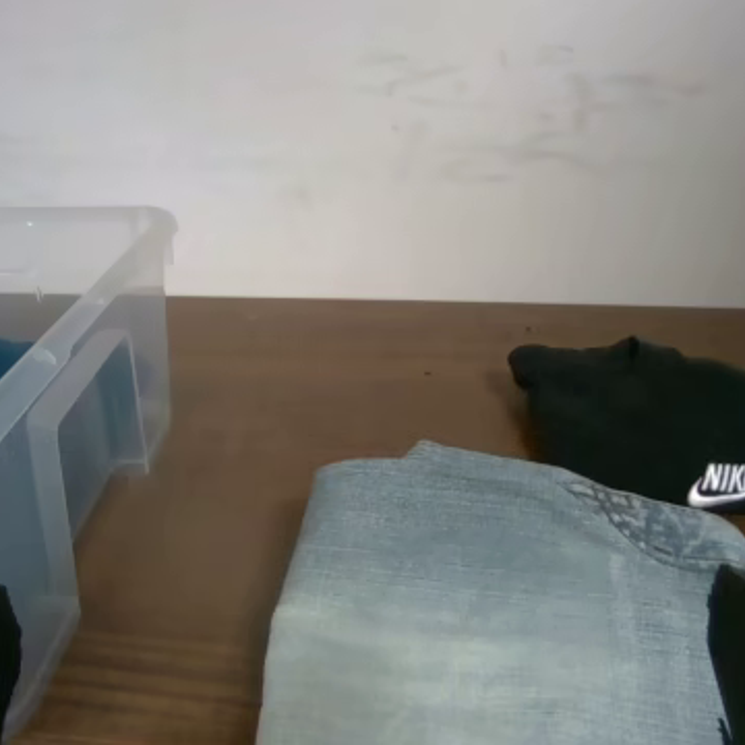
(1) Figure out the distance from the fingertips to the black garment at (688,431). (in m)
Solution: roughly 0.354 meters
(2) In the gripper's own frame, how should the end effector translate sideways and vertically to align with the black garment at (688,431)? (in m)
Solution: 0.201 meters right, 0.121 meters down
